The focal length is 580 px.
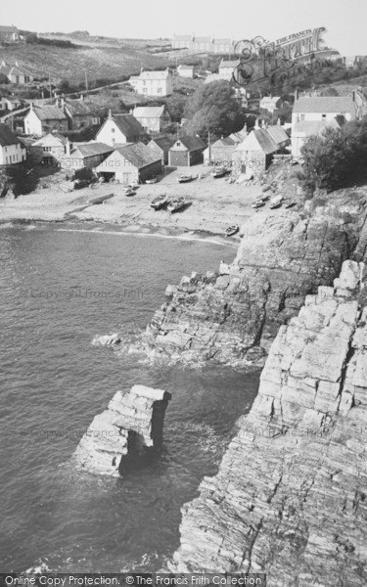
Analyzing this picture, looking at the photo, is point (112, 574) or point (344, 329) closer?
point (112, 574)

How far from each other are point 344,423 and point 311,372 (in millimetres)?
3121

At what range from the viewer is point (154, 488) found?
98.5 ft

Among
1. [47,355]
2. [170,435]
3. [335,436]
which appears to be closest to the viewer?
[335,436]

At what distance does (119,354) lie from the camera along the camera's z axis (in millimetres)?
44562

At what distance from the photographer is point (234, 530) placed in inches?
959

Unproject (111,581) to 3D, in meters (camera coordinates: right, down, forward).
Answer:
(-3.03, 12.06, 24.22)

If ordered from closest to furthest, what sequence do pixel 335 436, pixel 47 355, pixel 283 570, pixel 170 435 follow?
pixel 283 570
pixel 335 436
pixel 170 435
pixel 47 355

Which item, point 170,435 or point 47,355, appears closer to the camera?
point 170,435

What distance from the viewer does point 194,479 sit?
100ft

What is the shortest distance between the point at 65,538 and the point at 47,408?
11937mm

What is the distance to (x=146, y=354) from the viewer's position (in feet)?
146

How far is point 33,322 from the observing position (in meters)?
50.3

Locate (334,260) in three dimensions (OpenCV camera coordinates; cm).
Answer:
(1192, -259, 4578)

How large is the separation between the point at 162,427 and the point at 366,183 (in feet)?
164

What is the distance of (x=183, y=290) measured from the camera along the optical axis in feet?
161

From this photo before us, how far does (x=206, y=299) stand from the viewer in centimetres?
4656

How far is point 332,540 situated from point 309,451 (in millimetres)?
5157

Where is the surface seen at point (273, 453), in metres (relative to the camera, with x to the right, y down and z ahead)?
(4.46, 7.93, 28.69)

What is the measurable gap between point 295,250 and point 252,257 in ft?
11.1

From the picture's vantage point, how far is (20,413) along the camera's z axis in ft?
121

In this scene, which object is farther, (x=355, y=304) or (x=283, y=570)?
(x=355, y=304)

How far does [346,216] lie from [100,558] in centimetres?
3393
